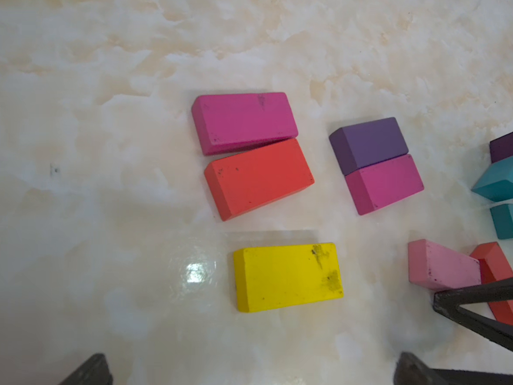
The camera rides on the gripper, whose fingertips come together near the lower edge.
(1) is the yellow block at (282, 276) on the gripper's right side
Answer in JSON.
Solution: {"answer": true}
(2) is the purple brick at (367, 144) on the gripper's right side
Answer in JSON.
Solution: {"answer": true}
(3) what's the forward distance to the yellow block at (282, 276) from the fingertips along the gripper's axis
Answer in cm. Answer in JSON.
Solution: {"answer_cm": 5.9}
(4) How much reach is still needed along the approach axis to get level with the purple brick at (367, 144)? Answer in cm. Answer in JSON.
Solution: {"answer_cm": 14.0}
